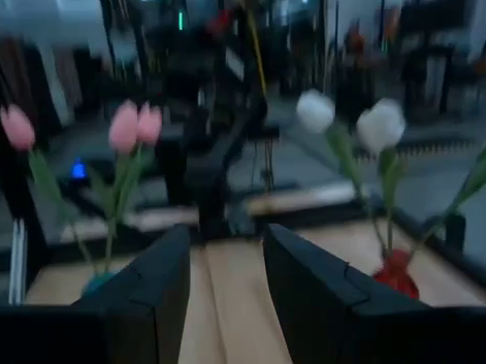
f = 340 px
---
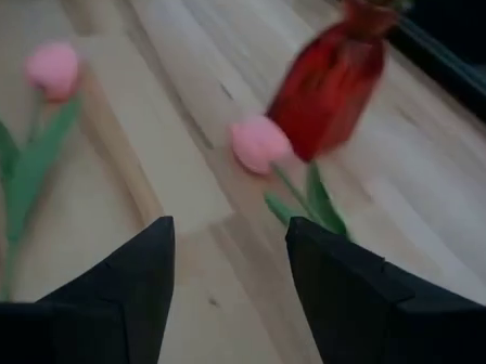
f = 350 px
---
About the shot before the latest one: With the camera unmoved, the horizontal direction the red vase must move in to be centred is left.
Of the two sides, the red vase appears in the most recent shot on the right.
